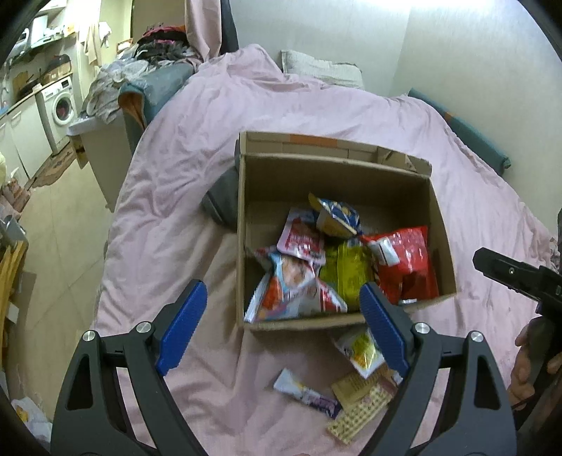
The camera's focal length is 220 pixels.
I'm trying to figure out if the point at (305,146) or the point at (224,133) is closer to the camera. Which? The point at (305,146)
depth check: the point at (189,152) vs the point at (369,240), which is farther The point at (189,152)
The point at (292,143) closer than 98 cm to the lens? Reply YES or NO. YES
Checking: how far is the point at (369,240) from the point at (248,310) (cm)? 15.7 cm
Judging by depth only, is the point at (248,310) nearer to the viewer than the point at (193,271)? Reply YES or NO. YES
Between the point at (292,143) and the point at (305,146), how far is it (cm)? 2.7 cm
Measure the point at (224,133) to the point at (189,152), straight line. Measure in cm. 13.0 cm
